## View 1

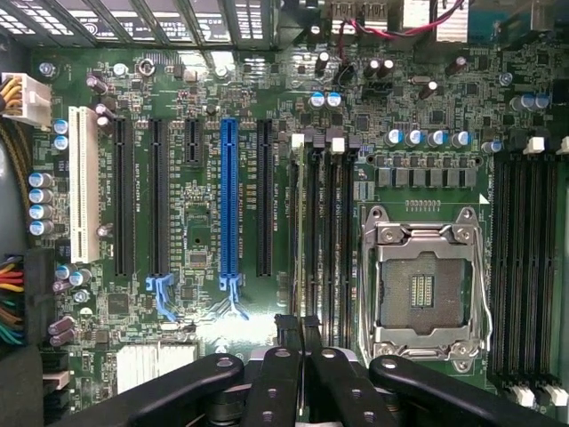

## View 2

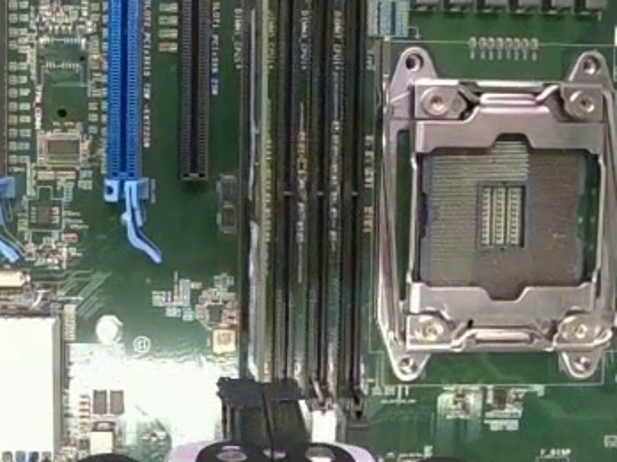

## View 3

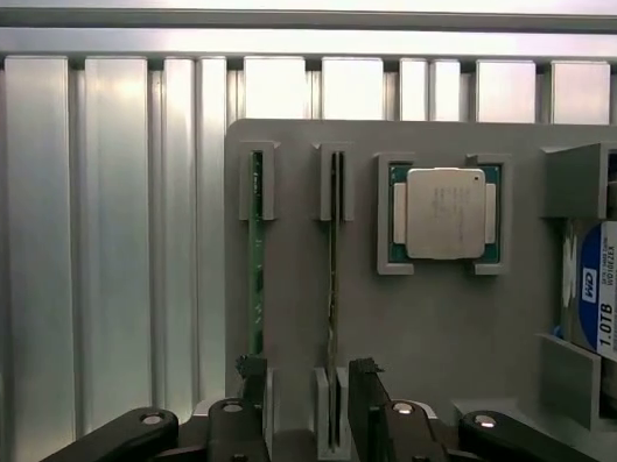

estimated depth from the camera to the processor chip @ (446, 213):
0.219 metres
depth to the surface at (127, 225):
0.227 metres
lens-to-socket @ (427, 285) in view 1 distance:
0.210 metres
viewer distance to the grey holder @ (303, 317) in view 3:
0.229 metres
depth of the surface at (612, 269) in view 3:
0.198 metres
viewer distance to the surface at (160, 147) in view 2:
0.207 metres
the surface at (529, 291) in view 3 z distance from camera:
0.238 metres
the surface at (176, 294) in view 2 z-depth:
0.213 metres
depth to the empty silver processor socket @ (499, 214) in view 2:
0.222 metres
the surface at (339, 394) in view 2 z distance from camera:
0.221 metres
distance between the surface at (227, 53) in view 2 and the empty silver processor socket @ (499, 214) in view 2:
0.097 metres
